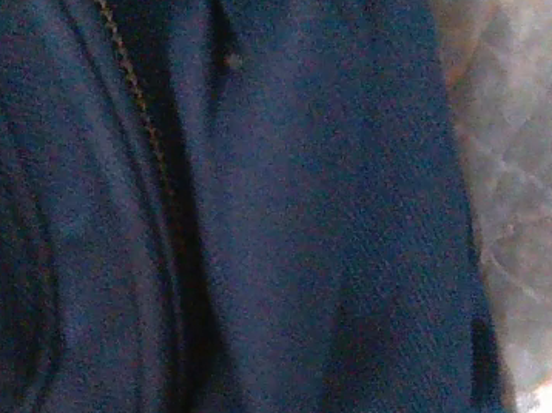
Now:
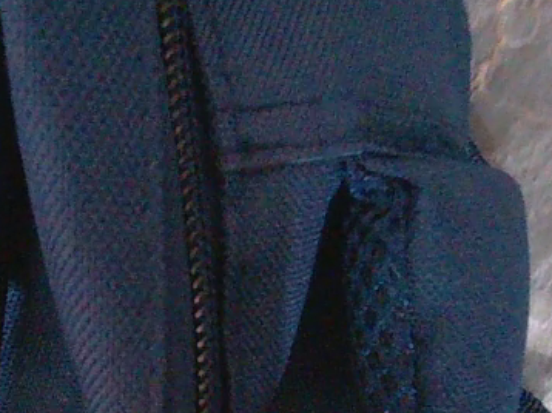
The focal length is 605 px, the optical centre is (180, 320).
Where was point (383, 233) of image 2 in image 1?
moved
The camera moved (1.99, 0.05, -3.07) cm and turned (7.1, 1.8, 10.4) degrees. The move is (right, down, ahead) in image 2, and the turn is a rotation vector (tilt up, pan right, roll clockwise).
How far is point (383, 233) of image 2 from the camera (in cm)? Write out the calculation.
In image 1: it moved, so can't triangulate
Depth ≈ 9.8 cm
